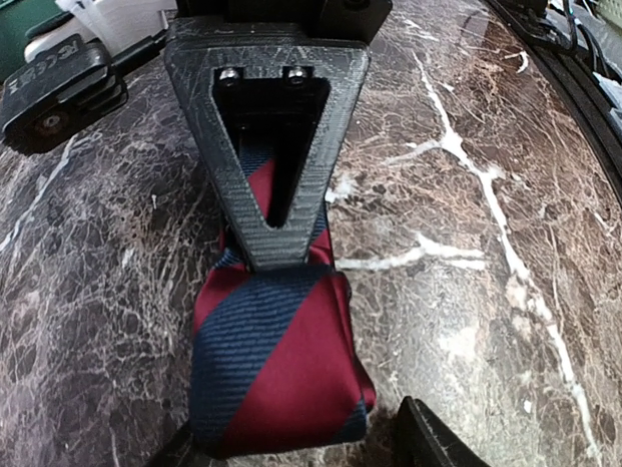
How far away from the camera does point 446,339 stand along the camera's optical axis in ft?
0.364

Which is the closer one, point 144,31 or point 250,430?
point 250,430

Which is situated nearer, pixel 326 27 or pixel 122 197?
pixel 326 27

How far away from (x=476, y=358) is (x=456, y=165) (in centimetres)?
9.3

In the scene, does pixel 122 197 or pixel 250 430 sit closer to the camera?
pixel 250 430

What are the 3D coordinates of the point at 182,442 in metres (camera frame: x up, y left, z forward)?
(-0.049, 0.030, 0.066)

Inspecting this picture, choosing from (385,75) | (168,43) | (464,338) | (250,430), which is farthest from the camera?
(385,75)

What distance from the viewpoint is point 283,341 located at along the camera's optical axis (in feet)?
0.232

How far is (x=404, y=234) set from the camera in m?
0.135

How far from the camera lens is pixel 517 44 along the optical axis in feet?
0.825

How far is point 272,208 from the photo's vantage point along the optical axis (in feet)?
0.348

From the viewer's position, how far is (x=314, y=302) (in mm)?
77

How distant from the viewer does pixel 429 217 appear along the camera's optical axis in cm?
13.9

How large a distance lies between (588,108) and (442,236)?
8.19 inches

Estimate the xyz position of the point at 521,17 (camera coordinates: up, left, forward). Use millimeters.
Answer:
(236, -231, 276)

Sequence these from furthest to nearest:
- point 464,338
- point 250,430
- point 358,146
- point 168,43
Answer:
point 358,146 → point 464,338 → point 168,43 → point 250,430

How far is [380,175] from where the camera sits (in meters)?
0.152

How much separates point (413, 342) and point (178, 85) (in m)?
0.112

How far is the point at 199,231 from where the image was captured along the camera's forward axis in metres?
0.135

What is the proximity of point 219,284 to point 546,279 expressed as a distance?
0.130m

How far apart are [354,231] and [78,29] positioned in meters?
0.132

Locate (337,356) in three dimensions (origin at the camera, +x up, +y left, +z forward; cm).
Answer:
(-2.6, -0.6, 7.0)

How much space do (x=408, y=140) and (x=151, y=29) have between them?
0.423 ft
